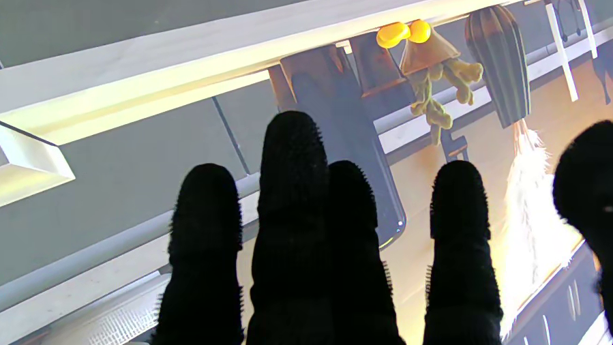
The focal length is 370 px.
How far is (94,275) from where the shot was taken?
0.345 m

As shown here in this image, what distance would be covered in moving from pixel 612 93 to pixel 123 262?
0.933m

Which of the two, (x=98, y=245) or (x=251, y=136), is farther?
(x=251, y=136)

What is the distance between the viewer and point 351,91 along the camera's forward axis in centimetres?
45.7

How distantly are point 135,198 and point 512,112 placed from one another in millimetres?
558

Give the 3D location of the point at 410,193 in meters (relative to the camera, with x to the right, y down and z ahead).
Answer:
(0.141, 0.028, 0.490)

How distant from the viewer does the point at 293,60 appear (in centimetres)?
42.8

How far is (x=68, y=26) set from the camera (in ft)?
1.143

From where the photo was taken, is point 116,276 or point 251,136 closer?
point 116,276

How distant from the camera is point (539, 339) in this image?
0.641m

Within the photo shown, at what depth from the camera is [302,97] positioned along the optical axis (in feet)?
1.414

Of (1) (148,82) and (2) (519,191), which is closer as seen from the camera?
(1) (148,82)

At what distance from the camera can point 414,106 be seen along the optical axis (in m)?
0.495

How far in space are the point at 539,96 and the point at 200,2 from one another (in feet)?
1.838

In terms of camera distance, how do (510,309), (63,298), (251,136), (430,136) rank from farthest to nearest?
(510,309) > (430,136) > (251,136) > (63,298)

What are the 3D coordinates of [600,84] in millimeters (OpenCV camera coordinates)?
(609, -183, 707)

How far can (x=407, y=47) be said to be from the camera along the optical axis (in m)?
0.494

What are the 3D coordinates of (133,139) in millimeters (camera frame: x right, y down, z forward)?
(-155, -29, 363)

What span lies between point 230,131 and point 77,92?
0.131 meters

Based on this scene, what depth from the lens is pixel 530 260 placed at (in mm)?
604

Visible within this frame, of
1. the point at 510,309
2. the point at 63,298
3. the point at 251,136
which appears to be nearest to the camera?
the point at 63,298

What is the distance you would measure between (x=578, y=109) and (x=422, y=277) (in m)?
0.489

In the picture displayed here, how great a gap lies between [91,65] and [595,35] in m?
0.869
